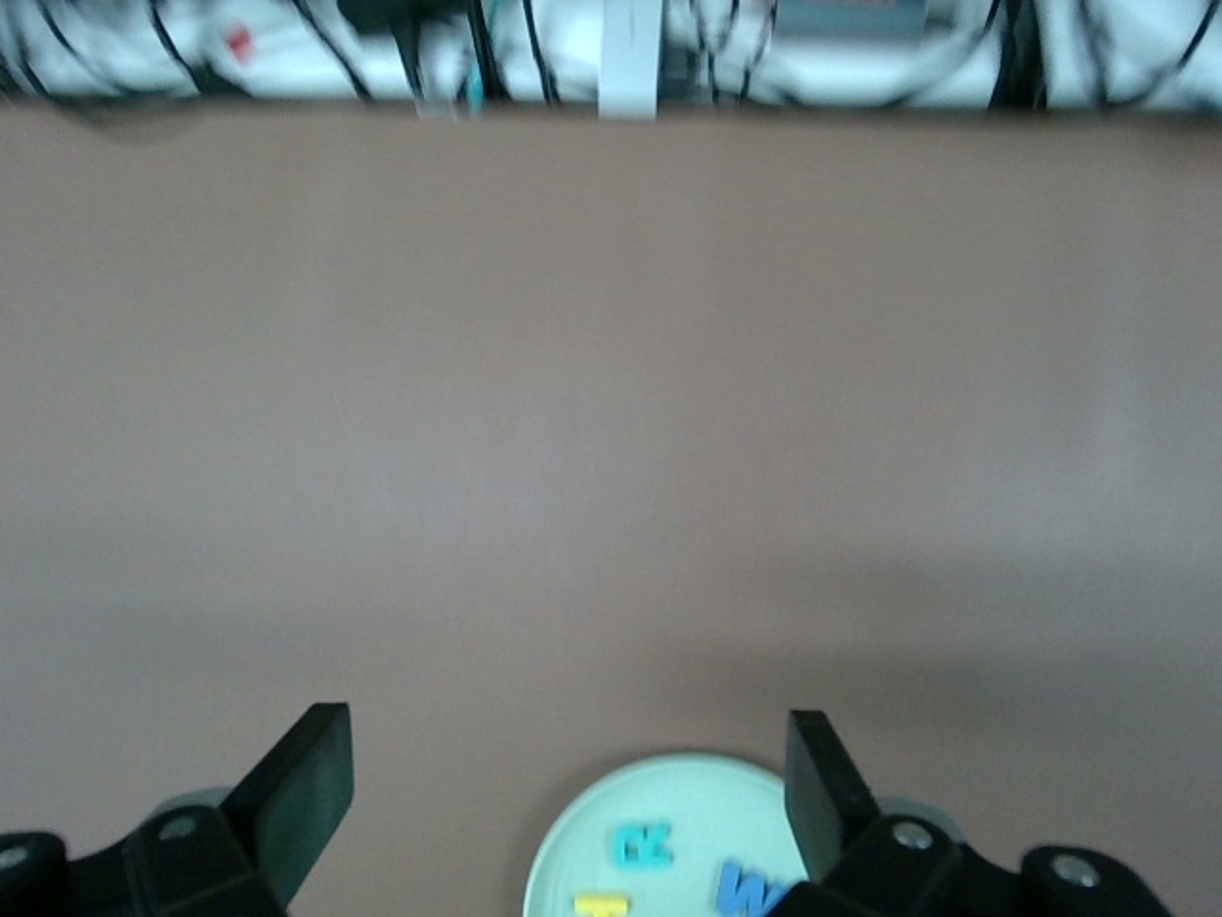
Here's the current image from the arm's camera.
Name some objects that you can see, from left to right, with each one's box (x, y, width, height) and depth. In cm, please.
light green plate: [523, 755, 283, 162], 44.4 cm
blue letter: [613, 823, 59, 46], 44.4 cm

